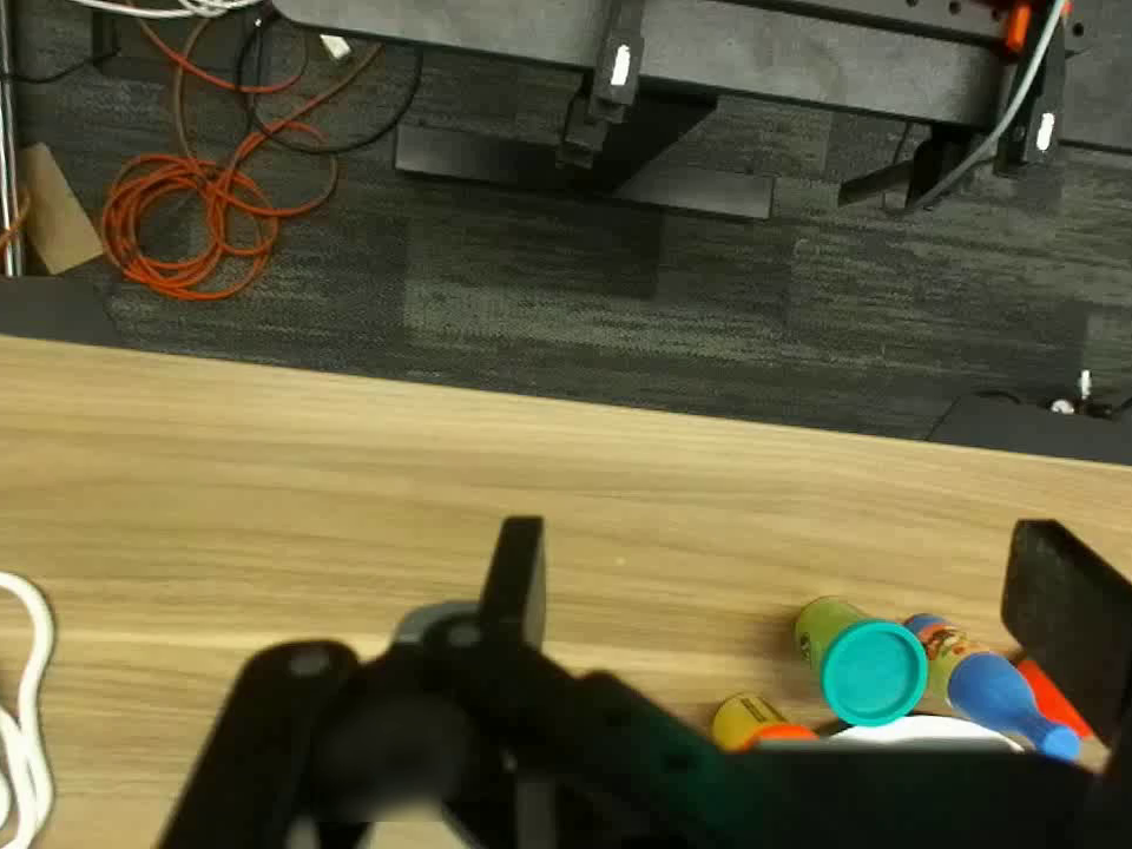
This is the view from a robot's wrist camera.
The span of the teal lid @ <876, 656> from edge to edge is 5.0cm.
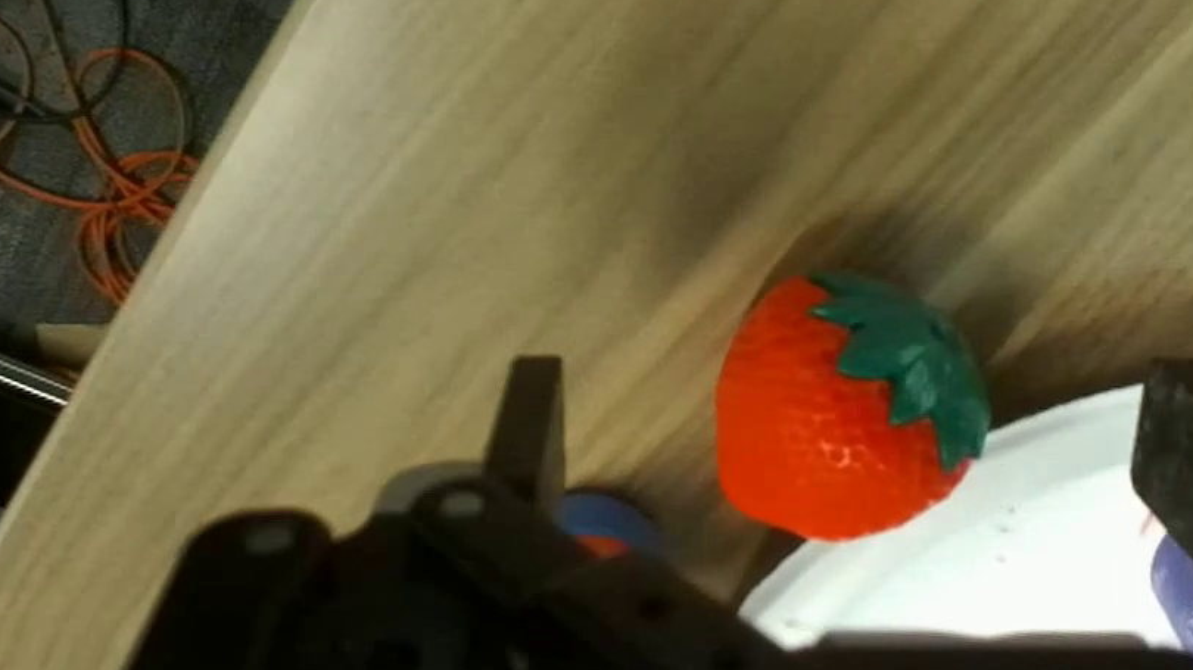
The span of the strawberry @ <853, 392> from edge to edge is 4.4cm.
